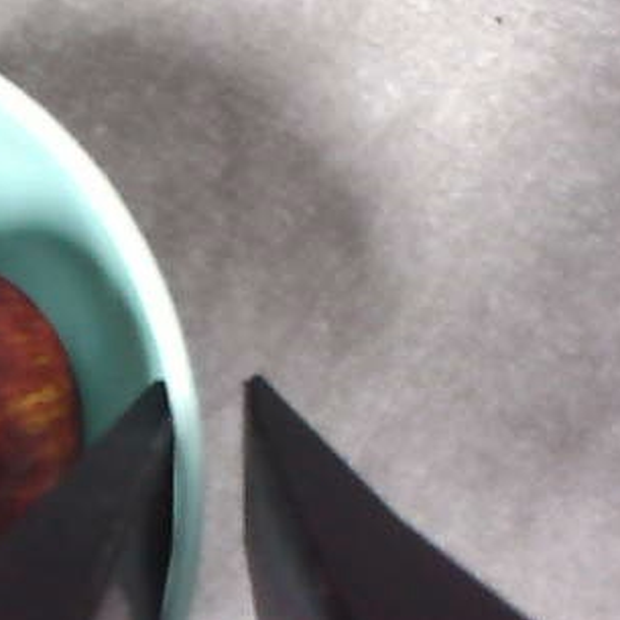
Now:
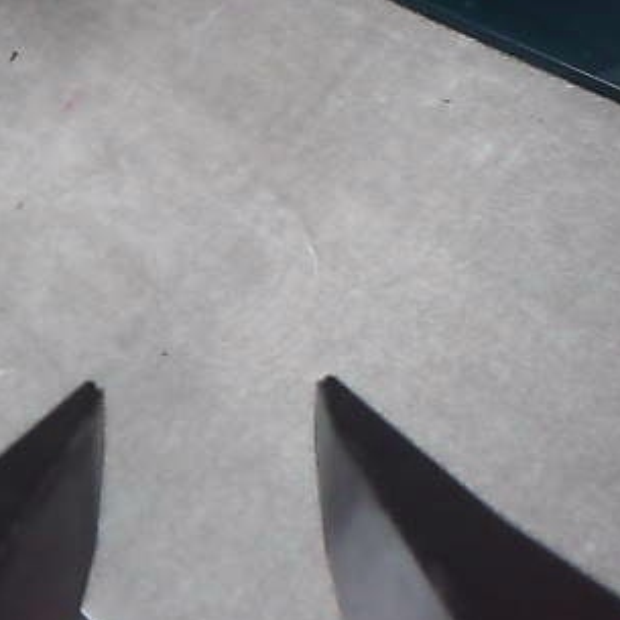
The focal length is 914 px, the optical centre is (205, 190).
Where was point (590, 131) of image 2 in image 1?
[608, 37]
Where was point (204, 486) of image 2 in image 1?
out of view
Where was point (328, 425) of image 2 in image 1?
on the gripper
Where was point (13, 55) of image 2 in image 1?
out of view
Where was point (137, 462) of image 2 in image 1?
out of view
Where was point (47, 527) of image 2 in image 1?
on the gripper
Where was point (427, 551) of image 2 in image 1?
on the gripper
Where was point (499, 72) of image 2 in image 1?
out of view
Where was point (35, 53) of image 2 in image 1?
out of view
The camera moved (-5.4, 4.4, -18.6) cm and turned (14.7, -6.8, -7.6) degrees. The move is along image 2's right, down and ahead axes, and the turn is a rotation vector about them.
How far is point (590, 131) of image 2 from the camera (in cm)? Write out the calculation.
Match in image 1: (608, 37)
Lens distortion: small
Corrected for the turn = (608, 37) rotated by (-14.7, 6.8, 7.6) degrees = (746, 336)
Disparity in y = 336 − 131 = 205 px
Pixels from centre = 336 − 190 = 146 px
Depth = (focal length × move down − pixels from centre × move ahead) / disparity = (914 × 4.4 − 146 × (-18.6)) / 205 = (4021.6 − (-2715.6)) / 205 = 6737.2 / 205 = 32.9 cm
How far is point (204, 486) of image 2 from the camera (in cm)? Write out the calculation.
Match in image 1: out of view, so can't triangulate
Depth by eye ≈ 32.0 cm
